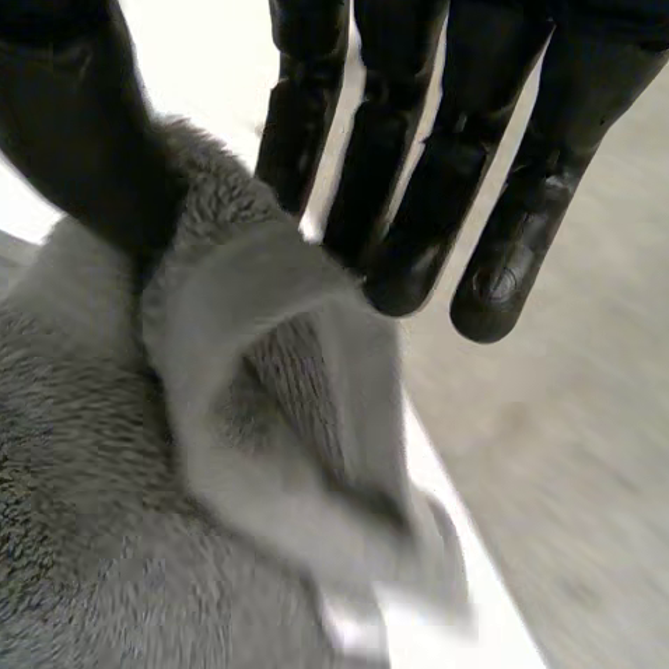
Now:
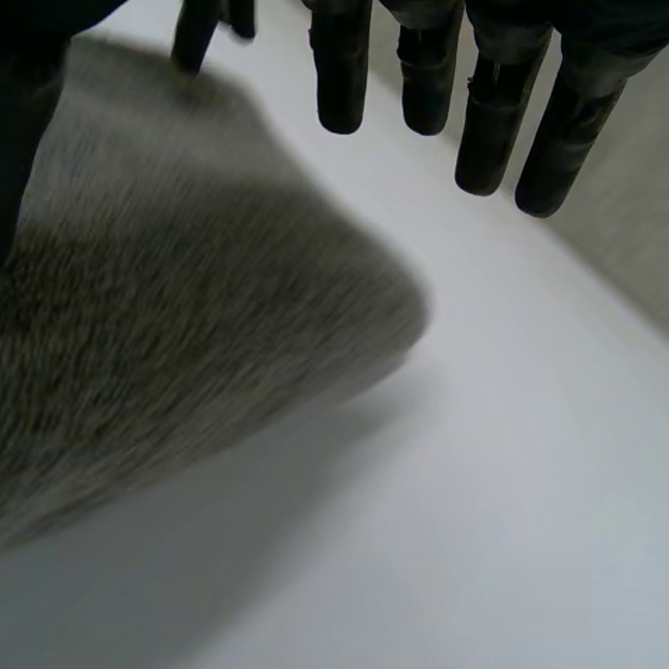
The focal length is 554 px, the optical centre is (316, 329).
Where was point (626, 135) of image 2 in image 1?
[544, 428]
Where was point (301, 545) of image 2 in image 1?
out of view
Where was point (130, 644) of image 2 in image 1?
out of view
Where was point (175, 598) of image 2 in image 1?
out of view
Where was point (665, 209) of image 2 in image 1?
[562, 513]
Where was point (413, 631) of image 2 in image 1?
out of view
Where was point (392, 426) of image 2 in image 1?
out of view
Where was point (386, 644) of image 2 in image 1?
out of view
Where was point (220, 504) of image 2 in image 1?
out of view
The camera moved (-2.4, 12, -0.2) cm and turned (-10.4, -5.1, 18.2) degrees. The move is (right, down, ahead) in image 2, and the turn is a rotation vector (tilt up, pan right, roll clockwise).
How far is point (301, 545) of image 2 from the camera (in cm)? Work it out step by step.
Same point in image 1: out of view, so can't triangulate
Depth ≈ 24.9 cm
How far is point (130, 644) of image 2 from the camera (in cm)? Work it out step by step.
Same point in image 1: out of view, so can't triangulate
Depth ≈ 19.6 cm
